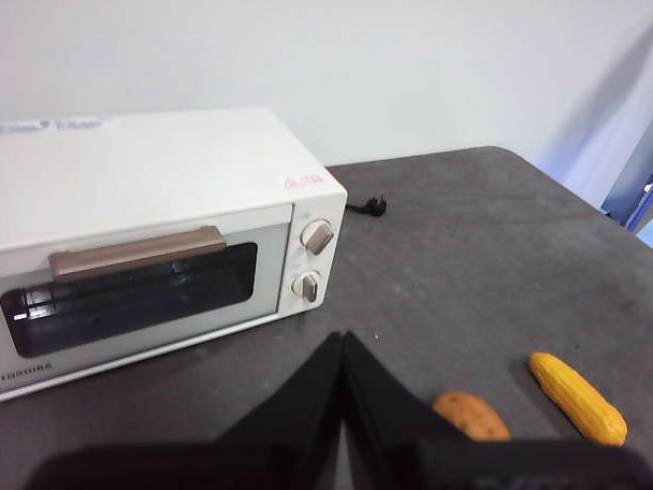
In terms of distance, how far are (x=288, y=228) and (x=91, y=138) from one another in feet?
0.731

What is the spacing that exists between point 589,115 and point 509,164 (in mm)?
382

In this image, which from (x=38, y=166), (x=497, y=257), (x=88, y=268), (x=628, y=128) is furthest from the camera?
(x=628, y=128)

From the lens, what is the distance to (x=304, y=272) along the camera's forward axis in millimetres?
561

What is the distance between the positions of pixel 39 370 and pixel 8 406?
6.5 cm

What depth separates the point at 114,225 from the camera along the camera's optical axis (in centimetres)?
41.1

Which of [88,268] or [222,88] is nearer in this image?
[88,268]

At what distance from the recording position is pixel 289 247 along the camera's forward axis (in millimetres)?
524

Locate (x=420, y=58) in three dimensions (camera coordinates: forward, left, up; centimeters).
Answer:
(92.5, -17.8, 35.3)

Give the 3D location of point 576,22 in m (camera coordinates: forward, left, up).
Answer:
(1.057, -0.545, 0.487)

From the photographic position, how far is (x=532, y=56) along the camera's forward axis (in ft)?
3.472

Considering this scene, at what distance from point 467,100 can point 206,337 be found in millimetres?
781

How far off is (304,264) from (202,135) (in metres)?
0.185

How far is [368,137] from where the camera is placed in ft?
3.233

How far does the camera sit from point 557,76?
1.139 metres

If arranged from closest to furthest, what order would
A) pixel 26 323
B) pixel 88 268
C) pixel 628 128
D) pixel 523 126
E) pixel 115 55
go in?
1. pixel 88 268
2. pixel 26 323
3. pixel 115 55
4. pixel 523 126
5. pixel 628 128

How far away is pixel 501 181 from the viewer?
103.3cm

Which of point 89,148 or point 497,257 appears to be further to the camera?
point 497,257

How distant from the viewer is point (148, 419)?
49.9 centimetres

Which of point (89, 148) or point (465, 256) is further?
point (465, 256)

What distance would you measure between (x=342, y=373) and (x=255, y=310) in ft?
1.550

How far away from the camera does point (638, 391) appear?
2.052 ft

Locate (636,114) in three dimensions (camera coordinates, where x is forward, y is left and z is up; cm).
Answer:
(140.4, -90.2, 38.1)
